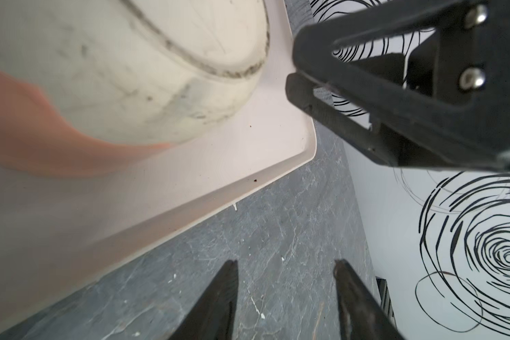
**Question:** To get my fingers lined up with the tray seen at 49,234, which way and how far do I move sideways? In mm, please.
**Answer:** left by 97 mm

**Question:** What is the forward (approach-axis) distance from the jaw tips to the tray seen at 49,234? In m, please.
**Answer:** 0.008 m

